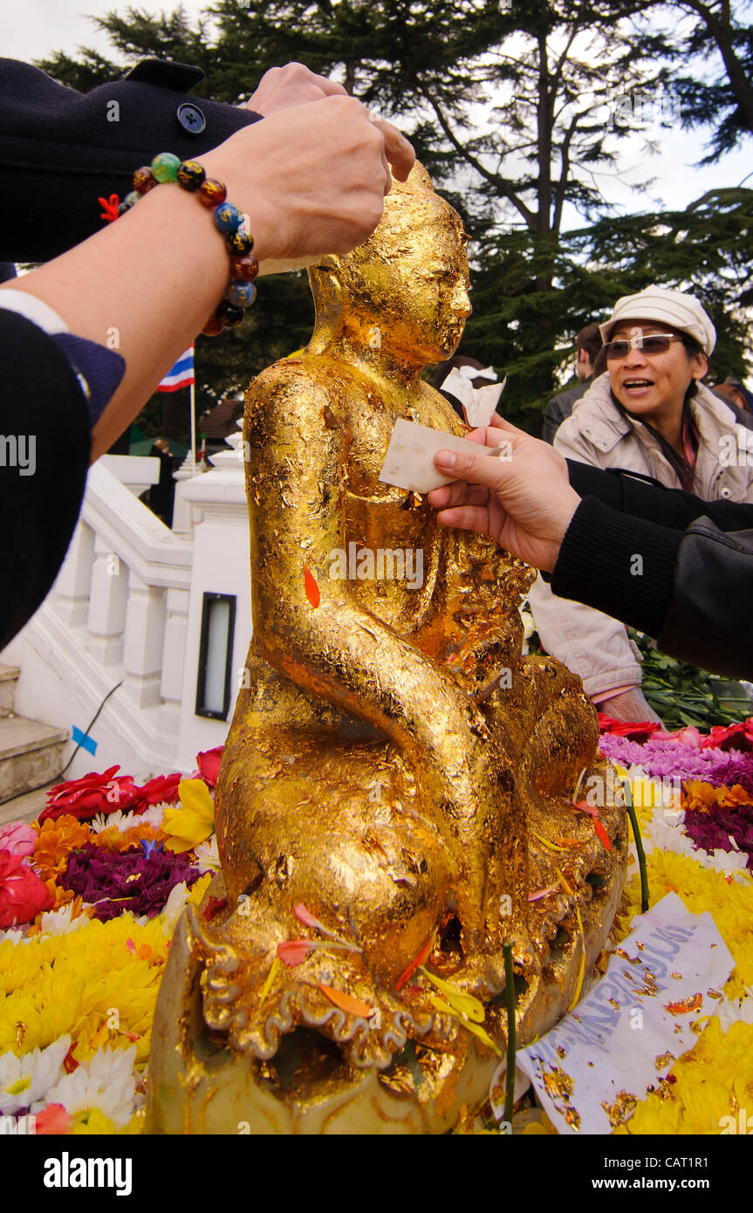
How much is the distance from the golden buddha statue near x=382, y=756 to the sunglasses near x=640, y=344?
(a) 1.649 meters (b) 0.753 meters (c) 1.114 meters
(c)
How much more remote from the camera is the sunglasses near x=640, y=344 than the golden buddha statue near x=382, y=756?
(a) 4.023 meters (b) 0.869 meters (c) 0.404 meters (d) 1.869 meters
(b)
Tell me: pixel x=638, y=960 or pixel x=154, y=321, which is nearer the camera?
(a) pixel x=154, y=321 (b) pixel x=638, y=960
(a)
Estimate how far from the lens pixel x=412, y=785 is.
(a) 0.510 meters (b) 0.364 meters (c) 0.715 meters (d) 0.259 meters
(c)
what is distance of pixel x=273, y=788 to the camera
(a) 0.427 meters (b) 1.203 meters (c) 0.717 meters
(c)
